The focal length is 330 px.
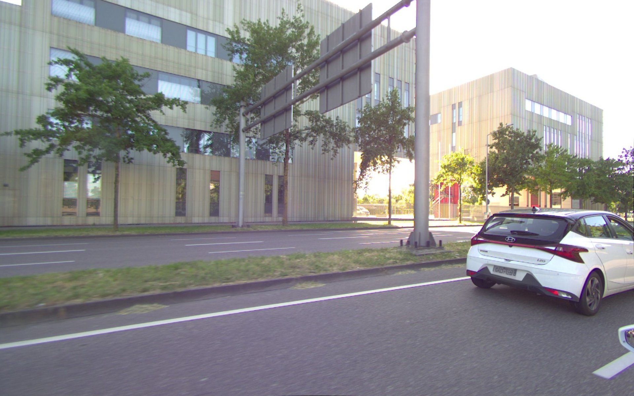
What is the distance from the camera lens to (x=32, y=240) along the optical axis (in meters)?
12.8

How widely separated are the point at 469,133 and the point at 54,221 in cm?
5806

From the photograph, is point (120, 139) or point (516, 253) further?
point (120, 139)

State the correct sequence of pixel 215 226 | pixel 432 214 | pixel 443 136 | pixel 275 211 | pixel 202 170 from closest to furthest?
pixel 215 226, pixel 202 170, pixel 275 211, pixel 432 214, pixel 443 136

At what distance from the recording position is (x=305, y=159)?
31.6 m

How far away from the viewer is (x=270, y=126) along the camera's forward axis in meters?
17.4

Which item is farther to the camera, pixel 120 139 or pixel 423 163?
pixel 120 139

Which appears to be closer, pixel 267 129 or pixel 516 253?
pixel 516 253

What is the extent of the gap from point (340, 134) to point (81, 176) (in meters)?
18.7

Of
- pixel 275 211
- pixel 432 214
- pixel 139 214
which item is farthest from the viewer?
pixel 432 214

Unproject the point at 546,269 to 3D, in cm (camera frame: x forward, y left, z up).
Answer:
(405, -282, -83)

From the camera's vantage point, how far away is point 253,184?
28.6 meters

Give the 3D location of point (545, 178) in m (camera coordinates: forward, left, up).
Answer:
(44.46, -30.98, 2.90)

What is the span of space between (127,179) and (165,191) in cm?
264

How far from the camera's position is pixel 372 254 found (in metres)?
7.68

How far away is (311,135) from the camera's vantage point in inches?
1039

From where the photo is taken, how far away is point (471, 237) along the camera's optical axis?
4701 mm

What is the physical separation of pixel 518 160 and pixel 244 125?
33.5 m

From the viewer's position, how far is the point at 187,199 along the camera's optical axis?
1013 inches

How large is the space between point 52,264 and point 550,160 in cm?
4861

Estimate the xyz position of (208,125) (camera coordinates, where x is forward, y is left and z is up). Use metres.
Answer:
(26.60, 9.06, 5.91)

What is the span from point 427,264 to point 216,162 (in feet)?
74.8

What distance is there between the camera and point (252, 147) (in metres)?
28.8
